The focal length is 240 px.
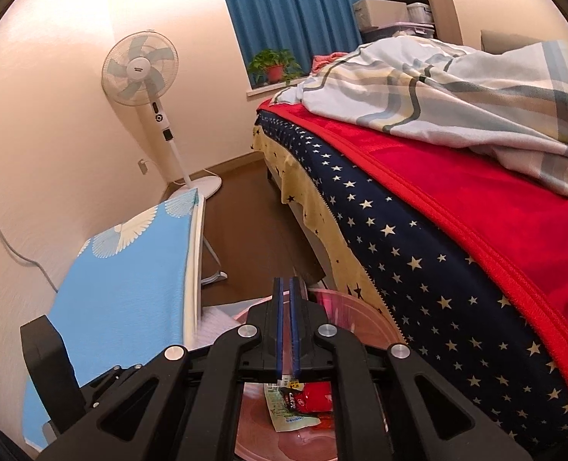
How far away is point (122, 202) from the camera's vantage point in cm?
89.9

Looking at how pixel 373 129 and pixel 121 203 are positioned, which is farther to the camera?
pixel 121 203

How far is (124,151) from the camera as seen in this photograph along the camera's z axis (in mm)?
989

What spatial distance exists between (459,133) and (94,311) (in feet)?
2.092

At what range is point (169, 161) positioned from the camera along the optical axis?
1449 millimetres

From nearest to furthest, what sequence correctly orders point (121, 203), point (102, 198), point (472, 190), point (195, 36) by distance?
point (472, 190) → point (102, 198) → point (121, 203) → point (195, 36)

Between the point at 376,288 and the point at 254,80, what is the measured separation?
173.8 cm

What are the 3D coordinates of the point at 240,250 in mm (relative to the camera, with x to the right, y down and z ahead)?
(-178, 82, 939)

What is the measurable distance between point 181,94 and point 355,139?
4.602ft

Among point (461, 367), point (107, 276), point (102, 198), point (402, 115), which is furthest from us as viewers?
point (102, 198)

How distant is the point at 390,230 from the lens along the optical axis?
0.619 feet

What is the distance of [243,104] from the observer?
4.534ft

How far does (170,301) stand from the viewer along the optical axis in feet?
1.027

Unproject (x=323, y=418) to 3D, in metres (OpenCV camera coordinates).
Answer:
(0.074, 0.351, 0.330)

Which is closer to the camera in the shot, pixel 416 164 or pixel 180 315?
pixel 416 164

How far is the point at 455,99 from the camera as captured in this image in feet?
0.629

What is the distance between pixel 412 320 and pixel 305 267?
1.955ft

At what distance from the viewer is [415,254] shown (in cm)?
16.2

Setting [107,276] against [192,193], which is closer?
[107,276]

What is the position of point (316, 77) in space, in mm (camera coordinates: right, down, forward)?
(85, -402, 521)

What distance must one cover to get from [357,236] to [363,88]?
1.066 ft

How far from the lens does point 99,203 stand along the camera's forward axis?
2.346 ft

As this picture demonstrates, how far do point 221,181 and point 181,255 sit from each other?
112.2cm
